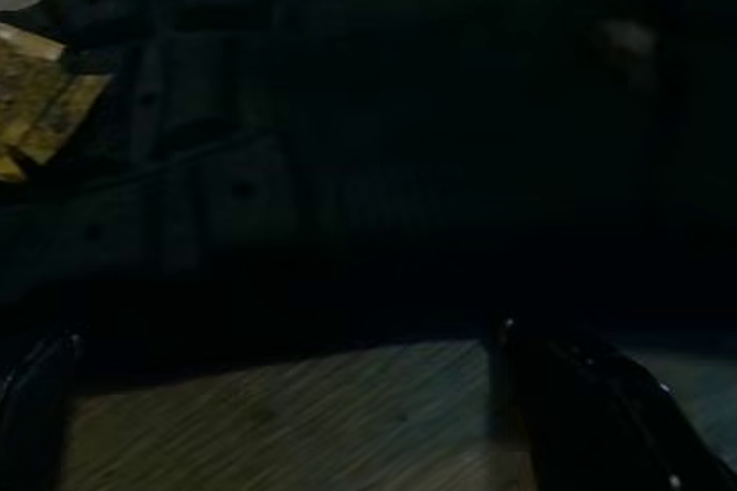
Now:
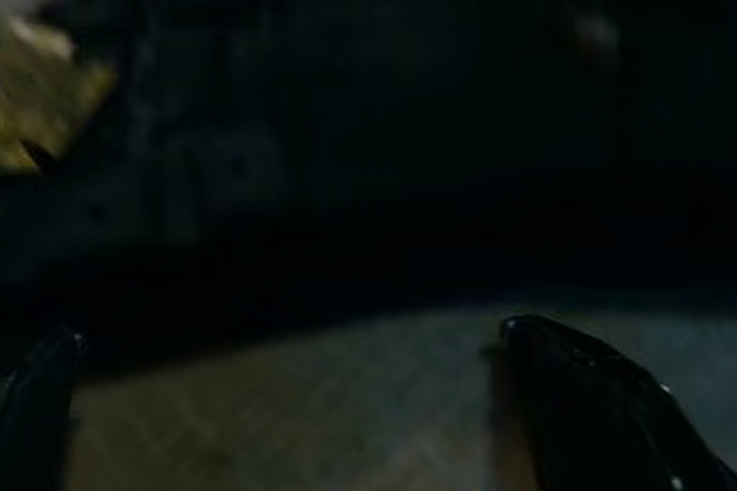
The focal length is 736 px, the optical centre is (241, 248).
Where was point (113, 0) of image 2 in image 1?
moved
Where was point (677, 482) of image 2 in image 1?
on the gripper
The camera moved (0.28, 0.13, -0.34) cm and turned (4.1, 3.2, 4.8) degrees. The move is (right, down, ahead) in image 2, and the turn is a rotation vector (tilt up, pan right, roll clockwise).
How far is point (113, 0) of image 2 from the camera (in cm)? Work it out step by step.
Match in image 1: it moved, so can't triangulate
Estimated depth ≈ 14.2 cm
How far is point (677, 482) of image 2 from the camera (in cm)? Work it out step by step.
Match in image 1: it moves with the camera, so can't triangulate
Estimated depth ≈ 7.0 cm
